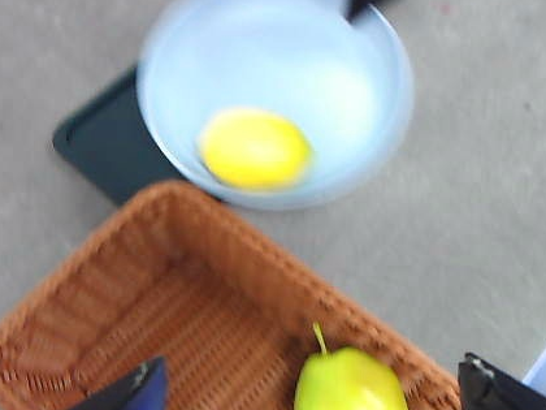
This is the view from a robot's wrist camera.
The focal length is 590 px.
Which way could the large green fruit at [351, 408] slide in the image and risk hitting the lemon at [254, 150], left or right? Left
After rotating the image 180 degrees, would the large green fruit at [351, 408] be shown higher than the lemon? Yes
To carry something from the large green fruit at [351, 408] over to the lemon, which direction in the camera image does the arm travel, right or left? Left
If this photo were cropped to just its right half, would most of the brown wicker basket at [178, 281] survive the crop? No
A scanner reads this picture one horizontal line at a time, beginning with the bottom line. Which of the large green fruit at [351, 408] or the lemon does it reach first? The large green fruit
